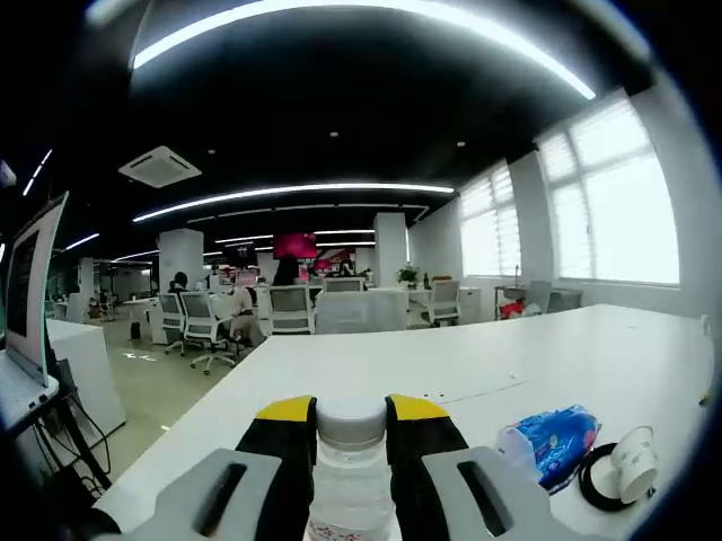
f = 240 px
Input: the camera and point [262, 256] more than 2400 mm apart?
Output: Yes.
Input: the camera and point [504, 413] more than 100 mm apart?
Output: Yes.
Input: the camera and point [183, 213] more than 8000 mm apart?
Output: No.
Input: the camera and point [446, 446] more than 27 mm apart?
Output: Yes.
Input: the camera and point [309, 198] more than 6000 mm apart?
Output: No.
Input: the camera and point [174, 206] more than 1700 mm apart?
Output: Yes.
